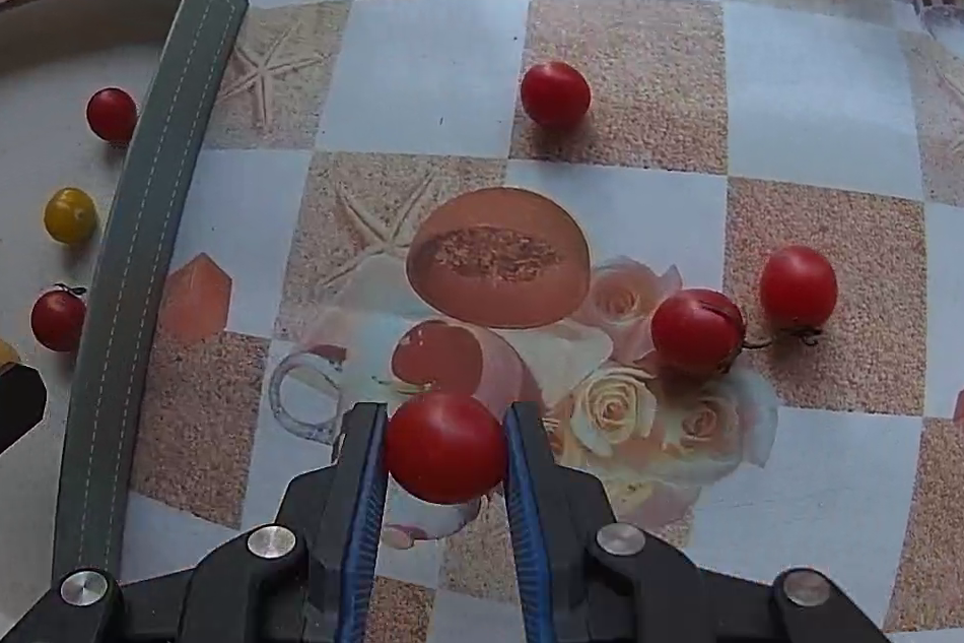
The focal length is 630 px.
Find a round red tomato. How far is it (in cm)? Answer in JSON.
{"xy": [444, 449], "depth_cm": 10.5}
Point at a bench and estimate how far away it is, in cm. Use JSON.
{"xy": [813, 142], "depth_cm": 16.1}
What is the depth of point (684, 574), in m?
0.066
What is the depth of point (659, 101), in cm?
17.7
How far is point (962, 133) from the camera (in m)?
0.146
